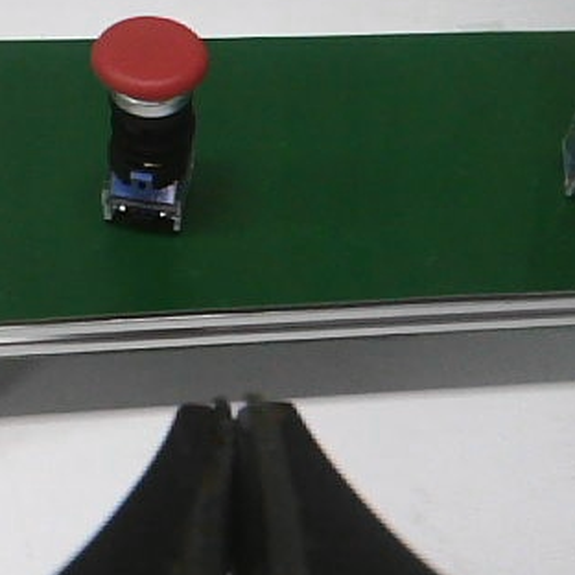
The width across the red button located at column 148, row 58 works out to 1.4 inches.
From where the picture was taken, the red button located at column 148, row 58 is about 11.4 inches away.
